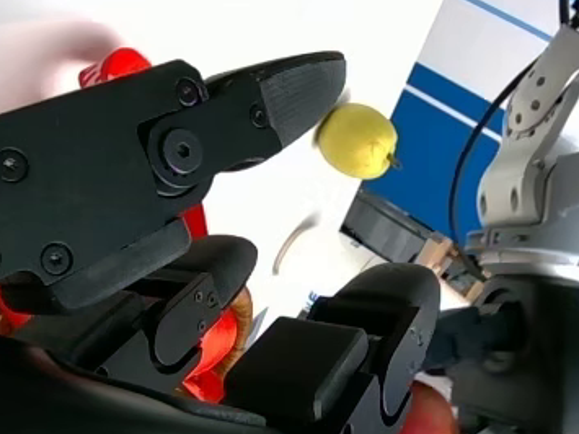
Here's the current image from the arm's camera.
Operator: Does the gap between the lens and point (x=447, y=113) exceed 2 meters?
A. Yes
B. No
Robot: B
